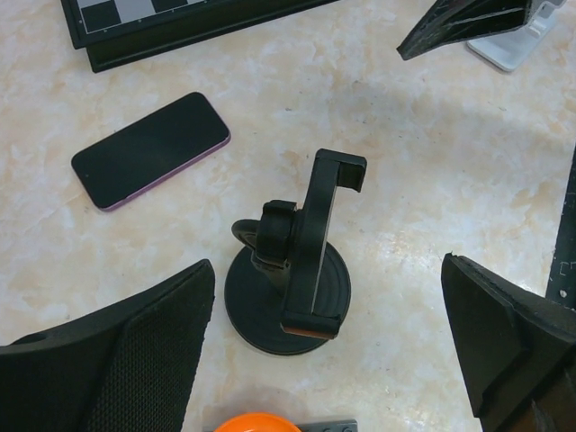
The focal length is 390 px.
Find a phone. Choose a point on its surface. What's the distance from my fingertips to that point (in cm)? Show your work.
Where the fingertips would meet: at (333, 266), depth ~ 14.9 cm
Phone: at (134, 159), depth ~ 38.3 cm
Ahead = object depth - fingertip depth = 38.3 - 14.9 = 23.4 cm
Right of the fingertips ~ -19.6 cm
Down from the fingertips ~ -7.5 cm
Total distance = sqrt(ahead**2 + right**2 + down**2) = sqrt(23.4**2 + (-19.6)**2 + (-7.5)**2) = 31.4 cm
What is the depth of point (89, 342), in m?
0.07
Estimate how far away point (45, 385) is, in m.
0.06
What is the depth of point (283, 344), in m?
0.33
